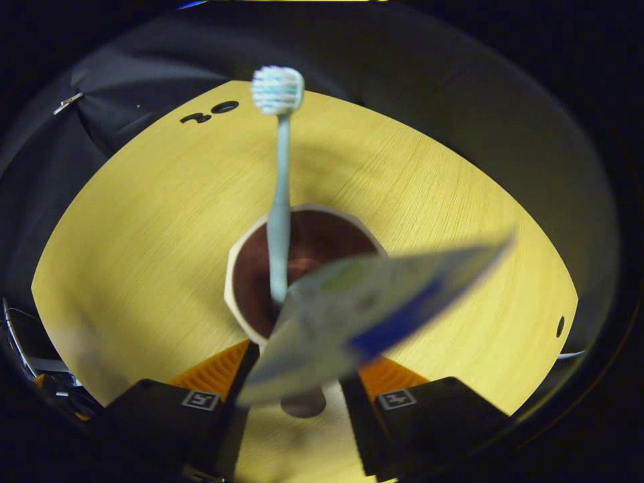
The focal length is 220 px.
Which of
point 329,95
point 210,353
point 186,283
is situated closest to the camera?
point 210,353

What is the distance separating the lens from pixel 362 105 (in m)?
0.321

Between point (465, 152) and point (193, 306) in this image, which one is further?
point (465, 152)

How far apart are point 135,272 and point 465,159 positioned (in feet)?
1.739

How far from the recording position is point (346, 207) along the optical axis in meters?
0.233

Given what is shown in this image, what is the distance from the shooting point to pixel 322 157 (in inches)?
10.15

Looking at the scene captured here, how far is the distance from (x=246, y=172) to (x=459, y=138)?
1.086 feet

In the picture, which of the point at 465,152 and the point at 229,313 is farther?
the point at 465,152

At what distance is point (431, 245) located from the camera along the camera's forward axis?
22.5 centimetres

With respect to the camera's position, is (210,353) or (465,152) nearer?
(210,353)

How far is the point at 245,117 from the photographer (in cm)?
28.6

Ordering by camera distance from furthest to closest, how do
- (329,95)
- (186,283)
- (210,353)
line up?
(329,95) > (186,283) > (210,353)

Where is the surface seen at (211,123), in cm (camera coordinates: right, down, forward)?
(-18.0, -23.4, 28.0)

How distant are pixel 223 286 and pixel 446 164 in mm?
361

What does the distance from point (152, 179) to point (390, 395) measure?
368 mm

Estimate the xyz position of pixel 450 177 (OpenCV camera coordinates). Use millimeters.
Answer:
(196, -108, 270)

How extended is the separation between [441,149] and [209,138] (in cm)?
37.4

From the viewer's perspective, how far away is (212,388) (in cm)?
6.5

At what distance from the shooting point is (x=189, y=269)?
19.3 centimetres

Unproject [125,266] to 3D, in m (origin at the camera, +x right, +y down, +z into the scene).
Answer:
(-0.244, 0.034, 0.184)

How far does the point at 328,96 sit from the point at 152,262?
1.396 feet

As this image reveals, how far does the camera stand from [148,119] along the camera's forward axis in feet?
1.293

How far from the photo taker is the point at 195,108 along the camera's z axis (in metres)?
0.303
